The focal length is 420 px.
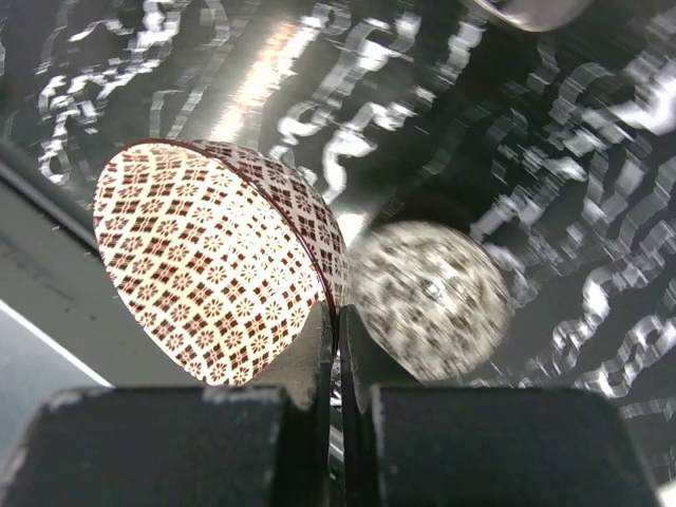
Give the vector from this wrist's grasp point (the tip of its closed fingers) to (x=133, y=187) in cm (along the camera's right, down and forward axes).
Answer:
(-9.2, -5.1, 3.6)

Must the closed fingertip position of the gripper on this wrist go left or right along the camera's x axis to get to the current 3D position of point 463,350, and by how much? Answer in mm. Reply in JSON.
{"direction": "right", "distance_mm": 88}

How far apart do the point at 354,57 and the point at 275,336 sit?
7.96 inches

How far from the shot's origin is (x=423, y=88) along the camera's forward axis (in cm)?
28.6

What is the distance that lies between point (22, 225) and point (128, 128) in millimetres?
157

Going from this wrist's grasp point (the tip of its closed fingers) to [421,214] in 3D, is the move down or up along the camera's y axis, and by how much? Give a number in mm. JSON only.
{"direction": "up", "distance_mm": 52}

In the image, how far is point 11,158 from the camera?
37.0cm

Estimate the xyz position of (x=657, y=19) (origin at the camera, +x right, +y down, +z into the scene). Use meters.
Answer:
(0.191, -0.144, 0.248)

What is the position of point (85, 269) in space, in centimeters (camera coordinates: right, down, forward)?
(-24.6, 1.1, 39.2)

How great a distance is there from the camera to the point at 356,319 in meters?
0.125

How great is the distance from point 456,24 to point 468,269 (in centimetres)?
16.4

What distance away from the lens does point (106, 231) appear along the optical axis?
0.192m

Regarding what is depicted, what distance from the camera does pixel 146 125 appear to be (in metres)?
0.334

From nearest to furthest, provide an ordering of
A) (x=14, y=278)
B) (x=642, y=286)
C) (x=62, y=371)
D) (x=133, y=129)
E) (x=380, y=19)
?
1. (x=380, y=19)
2. (x=642, y=286)
3. (x=133, y=129)
4. (x=14, y=278)
5. (x=62, y=371)

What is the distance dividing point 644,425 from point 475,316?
0.269m

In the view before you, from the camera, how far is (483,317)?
283 millimetres

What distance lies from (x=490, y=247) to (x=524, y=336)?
0.267ft

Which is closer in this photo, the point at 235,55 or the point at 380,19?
the point at 380,19

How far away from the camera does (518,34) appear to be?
0.868 feet

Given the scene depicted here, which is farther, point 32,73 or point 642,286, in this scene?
point 32,73

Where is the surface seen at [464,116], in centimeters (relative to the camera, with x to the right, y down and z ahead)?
(8.5, -9.8, 28.7)

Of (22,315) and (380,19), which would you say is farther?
(22,315)

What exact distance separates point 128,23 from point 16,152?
16.4cm

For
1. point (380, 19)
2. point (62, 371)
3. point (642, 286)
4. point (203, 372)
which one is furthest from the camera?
point (62, 371)

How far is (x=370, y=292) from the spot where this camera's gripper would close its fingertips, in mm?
173

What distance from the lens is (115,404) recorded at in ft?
0.109

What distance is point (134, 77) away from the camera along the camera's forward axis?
1.059 ft
